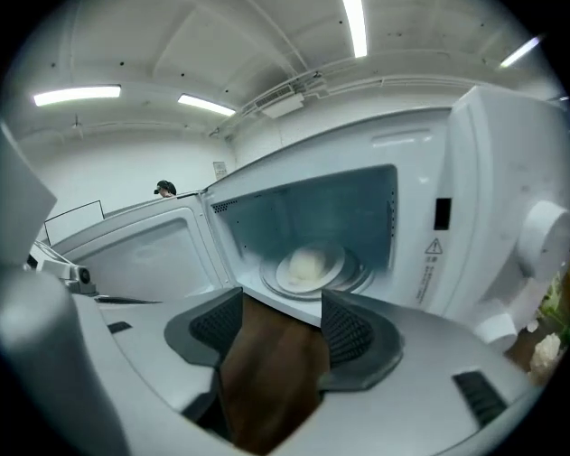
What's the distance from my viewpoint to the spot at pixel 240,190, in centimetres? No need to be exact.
Looks like 17 centimetres.
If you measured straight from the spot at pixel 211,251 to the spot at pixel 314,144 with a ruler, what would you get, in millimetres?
Around 261 millimetres, point to point.
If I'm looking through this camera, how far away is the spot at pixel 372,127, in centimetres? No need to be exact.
Somewhere near 7 centimetres.
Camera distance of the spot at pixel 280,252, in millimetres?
Estimated at 375 millimetres.
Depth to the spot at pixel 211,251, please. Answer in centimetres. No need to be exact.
Roughly 26 centimetres.
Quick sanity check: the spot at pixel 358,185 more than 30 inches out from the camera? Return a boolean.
false
